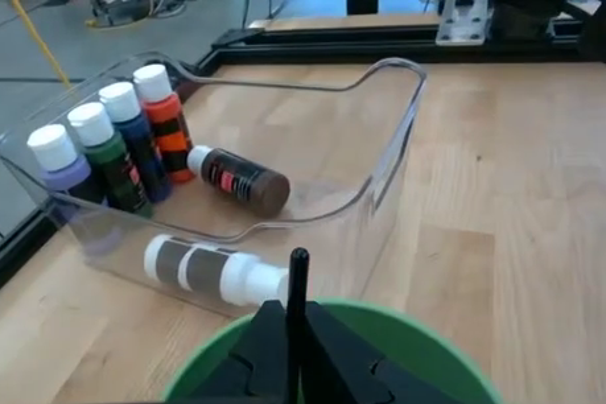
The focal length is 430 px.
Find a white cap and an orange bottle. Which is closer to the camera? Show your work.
White cap: pixel (48, 140), depth ≈ 28.3 cm
Orange bottle: pixel (160, 99), depth ≈ 34.5 cm
Comparison: 28.3 < 34.5
Closer: white cap
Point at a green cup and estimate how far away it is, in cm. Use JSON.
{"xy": [409, 342], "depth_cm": 11.8}
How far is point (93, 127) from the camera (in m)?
0.302
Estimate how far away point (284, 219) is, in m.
0.339
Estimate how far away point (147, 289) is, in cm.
30.9
